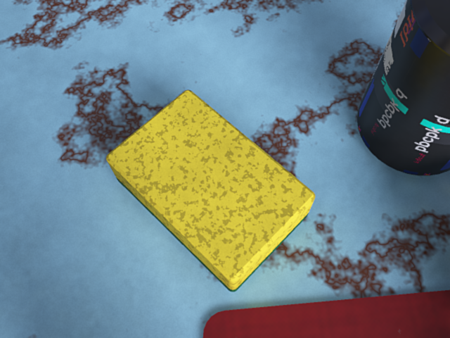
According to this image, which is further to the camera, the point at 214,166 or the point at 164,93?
the point at 164,93

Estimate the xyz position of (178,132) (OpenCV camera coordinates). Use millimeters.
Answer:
(-27, -21, 269)

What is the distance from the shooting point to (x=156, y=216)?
27.0 cm

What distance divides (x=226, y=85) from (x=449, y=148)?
0.148 metres

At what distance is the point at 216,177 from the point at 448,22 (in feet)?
0.444

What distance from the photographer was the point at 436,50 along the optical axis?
0.660 feet

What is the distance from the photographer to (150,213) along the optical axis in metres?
0.281

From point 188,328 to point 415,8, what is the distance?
0.197 m

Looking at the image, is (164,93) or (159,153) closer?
(159,153)

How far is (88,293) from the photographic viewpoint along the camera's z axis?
0.260m

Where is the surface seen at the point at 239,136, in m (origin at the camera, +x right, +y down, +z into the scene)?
(0.008, -0.019, 0.267)

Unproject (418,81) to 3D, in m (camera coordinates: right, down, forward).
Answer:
(0.093, -0.042, 0.221)

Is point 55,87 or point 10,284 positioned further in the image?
point 55,87

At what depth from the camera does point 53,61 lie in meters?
0.332

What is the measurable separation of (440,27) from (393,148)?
3.46 inches

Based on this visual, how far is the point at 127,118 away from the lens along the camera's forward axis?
0.310 m

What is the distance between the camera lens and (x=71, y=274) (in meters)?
0.265

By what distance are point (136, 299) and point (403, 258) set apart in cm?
15.5

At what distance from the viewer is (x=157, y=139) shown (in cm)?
26.7

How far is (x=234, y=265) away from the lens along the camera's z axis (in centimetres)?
23.5
